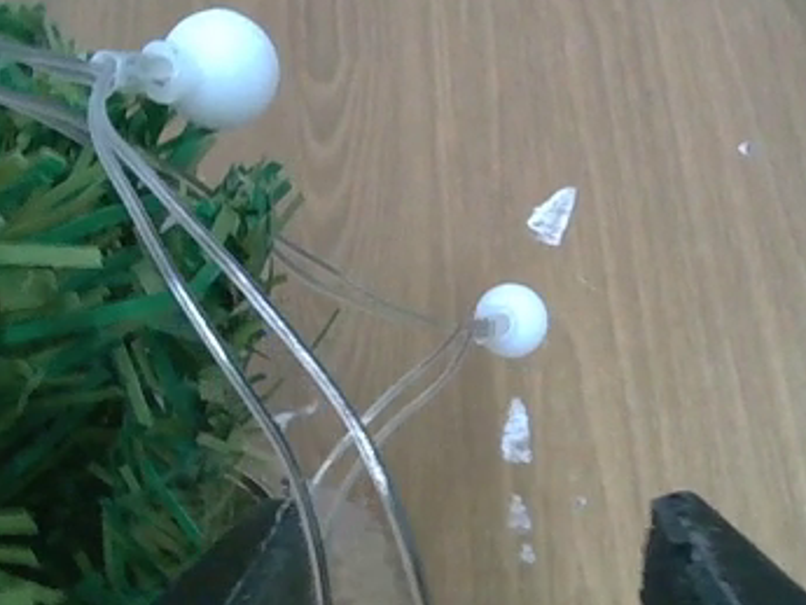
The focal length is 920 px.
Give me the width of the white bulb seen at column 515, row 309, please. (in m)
Width-wise, the white bulb seen at column 515, row 309 comes in at 0.017 metres.
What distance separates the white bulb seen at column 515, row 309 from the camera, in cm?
From the lens, the white bulb seen at column 515, row 309 is about 27.3 centimetres away.
